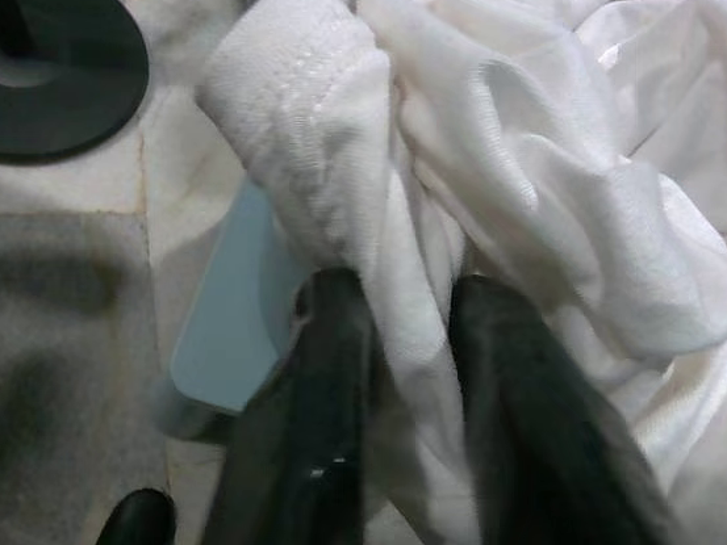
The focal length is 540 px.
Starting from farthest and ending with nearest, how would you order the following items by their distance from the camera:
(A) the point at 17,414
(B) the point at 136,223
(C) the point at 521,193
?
(B) the point at 136,223 > (A) the point at 17,414 > (C) the point at 521,193

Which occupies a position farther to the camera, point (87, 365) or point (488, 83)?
point (87, 365)

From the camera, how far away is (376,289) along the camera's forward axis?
0.079 m

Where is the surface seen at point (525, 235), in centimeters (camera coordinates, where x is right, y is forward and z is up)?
(2.6, 8.4, 0.6)

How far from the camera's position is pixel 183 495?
61.7 centimetres

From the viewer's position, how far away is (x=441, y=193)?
3.56 inches

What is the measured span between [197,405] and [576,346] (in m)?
0.360

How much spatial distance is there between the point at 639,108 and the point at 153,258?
2.148 feet

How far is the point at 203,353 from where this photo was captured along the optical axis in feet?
1.319

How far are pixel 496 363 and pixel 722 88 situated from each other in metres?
0.108

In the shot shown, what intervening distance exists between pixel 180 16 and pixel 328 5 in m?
0.838

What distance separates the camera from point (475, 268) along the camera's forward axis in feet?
0.309

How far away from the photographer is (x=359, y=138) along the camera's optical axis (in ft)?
0.263

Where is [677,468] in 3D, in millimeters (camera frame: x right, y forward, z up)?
(54, 90, -34)

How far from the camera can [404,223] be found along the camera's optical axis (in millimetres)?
82

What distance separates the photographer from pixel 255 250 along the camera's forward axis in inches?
16.97

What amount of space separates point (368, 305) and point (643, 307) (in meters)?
0.040

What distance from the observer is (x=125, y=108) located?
2.354 feet

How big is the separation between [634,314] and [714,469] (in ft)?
0.119

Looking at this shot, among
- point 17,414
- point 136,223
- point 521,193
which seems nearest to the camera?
point 521,193

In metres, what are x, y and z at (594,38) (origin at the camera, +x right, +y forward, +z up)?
(0.062, 0.140, 0.063)

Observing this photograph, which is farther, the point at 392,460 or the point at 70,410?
the point at 70,410
